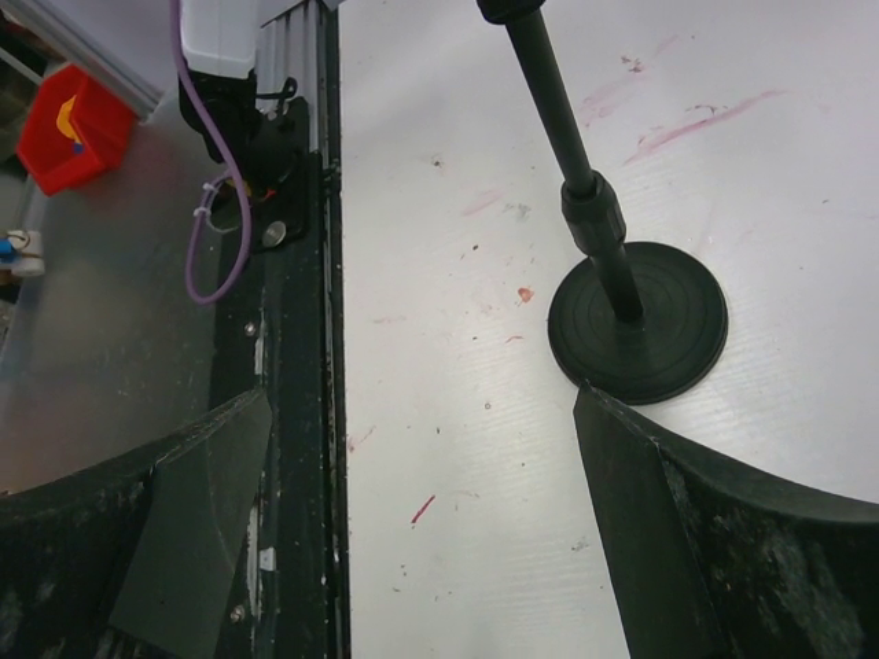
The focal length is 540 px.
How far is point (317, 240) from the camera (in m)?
0.515
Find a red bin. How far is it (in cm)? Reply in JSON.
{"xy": [59, 161], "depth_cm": 77.1}
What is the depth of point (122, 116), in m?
0.773
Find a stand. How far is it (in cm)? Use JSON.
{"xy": [639, 321], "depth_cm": 33.4}
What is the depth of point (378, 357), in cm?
43.1
